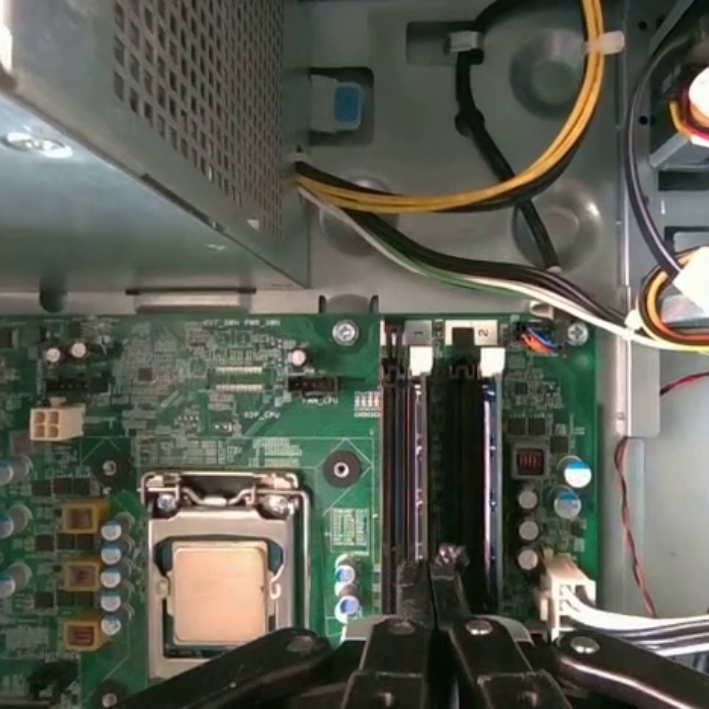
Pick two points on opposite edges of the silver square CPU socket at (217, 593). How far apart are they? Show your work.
True span ≈ 3.0 cm
Edges: (170, 593), (267, 593)
Apparent span = 267 - 170 = 97 px
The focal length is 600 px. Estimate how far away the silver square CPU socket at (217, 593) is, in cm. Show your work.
Depth = focal length × true span / apparent span = 600 × 3.0 / 97 = 18.6 cm
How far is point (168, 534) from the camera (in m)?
0.186
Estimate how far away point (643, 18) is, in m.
0.192
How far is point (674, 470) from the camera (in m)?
0.200
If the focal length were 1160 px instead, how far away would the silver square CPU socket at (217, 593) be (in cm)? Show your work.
Depth = focal length × true span / apparent span = 1160 × 3.0 / 97 = 35.9 cm
